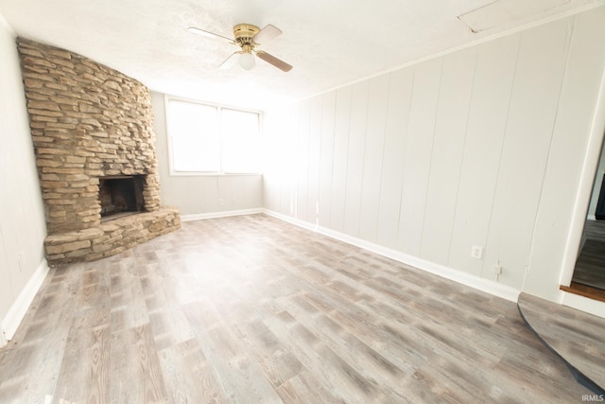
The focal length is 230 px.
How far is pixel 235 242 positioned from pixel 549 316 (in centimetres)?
354

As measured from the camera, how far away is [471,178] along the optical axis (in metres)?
2.38

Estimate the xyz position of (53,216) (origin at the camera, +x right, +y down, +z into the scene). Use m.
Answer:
(-2.97, 0.17, 2.73)

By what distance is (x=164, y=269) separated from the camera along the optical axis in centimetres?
267

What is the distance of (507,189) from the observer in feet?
7.13

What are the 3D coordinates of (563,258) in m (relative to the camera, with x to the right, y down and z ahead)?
(2.19, 0.48, 1.92)

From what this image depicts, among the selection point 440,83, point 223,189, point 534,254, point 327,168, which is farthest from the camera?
point 223,189

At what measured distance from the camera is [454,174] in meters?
2.50

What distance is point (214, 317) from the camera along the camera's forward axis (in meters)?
1.85

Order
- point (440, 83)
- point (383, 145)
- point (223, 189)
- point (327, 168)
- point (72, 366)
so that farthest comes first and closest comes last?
point (223, 189) > point (327, 168) > point (383, 145) > point (440, 83) > point (72, 366)

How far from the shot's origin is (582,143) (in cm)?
180

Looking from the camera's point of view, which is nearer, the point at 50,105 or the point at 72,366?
the point at 72,366

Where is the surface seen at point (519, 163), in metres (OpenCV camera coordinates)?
(1.98, -0.35, 2.09)

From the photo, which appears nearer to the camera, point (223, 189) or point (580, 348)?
point (580, 348)

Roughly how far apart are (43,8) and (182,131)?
277 centimetres

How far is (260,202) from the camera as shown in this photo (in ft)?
19.4

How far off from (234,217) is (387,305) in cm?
408

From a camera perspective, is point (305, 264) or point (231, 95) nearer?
point (305, 264)

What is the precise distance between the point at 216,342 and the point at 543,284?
2777 mm

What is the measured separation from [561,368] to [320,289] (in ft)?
5.50

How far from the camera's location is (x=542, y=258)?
2021 millimetres

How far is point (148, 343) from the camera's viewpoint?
5.09 ft

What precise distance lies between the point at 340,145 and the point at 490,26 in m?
2.07
